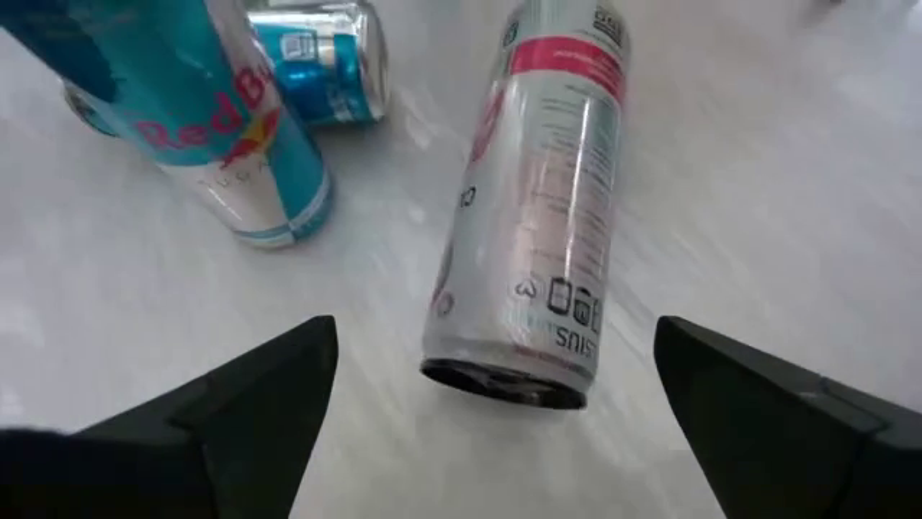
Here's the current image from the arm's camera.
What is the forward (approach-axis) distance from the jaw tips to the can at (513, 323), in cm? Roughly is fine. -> about 2 centimetres
